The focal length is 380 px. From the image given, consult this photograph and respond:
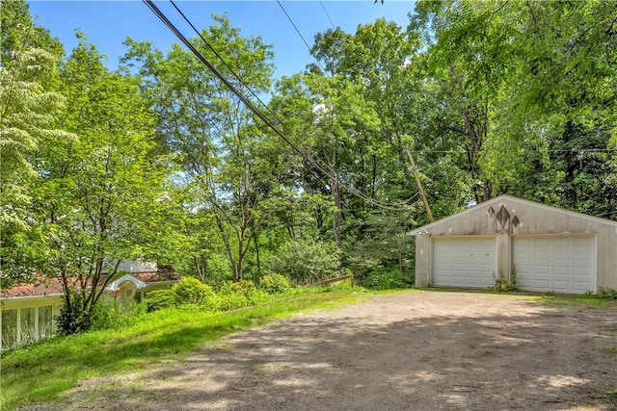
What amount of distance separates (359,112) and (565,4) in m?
13.0

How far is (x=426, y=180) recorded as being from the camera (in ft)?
64.1

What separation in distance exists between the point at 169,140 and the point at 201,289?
980cm

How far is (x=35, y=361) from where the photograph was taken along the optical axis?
508cm

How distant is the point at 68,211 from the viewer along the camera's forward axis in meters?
6.86

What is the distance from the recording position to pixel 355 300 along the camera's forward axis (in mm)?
9906

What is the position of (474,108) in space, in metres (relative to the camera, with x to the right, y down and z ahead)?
(8.44, -4.94, 19.33)

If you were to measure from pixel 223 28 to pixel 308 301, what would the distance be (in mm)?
11249

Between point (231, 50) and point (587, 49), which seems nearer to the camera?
point (587, 49)

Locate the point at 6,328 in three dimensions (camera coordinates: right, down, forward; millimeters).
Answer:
(-8387, 3424, 10562)

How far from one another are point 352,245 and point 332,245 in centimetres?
183

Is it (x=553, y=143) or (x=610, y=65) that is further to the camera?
(x=553, y=143)

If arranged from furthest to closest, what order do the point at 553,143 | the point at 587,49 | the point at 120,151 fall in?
the point at 553,143 → the point at 120,151 → the point at 587,49

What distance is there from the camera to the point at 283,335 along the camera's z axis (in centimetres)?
595

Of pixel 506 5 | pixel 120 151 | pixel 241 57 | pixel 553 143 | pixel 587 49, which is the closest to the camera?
pixel 587 49

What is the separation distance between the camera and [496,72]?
5.17 m

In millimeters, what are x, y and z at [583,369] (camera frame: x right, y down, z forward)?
(3039, 1810, 4203)

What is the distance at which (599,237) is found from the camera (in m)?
10.7

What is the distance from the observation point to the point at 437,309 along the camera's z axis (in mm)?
8500

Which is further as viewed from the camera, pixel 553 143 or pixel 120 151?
pixel 553 143

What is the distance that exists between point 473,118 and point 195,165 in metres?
14.4

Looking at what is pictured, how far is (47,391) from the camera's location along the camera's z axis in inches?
138

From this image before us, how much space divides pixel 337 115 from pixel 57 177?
12479 mm
